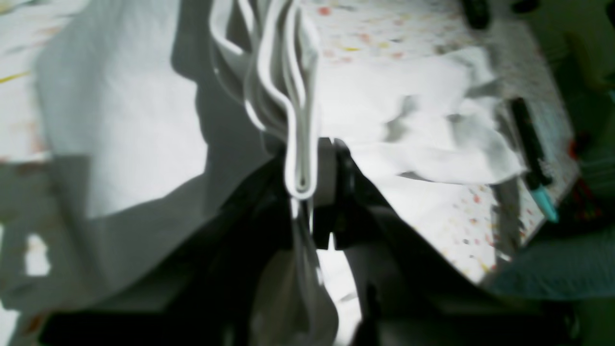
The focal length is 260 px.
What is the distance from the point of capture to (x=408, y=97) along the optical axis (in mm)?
313

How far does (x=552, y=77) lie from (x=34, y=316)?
33.08 inches

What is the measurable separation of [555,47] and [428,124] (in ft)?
1.636

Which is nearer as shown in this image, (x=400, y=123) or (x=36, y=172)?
(x=36, y=172)

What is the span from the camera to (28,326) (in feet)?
0.436

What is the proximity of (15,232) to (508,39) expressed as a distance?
0.716m

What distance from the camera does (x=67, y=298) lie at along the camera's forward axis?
0.470 feet

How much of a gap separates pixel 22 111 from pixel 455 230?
0.398 m

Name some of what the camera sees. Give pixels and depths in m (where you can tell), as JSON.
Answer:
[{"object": "T-shirt", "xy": [297, 144]}, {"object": "teal-tipped marker", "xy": [533, 153], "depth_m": 0.409}]

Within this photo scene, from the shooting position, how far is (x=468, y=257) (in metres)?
0.318

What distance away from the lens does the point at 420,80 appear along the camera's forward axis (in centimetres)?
32.9

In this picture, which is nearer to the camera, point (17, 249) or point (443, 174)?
point (17, 249)

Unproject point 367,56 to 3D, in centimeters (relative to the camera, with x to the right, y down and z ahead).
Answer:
(6.4, -13.9, 30.3)

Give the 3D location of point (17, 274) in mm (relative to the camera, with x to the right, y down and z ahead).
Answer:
(-158, 53, 135)

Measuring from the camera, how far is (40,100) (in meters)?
0.157

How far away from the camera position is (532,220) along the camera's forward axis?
1.308 feet

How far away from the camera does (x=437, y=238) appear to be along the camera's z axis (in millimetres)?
300

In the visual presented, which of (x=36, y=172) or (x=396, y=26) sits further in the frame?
(x=396, y=26)
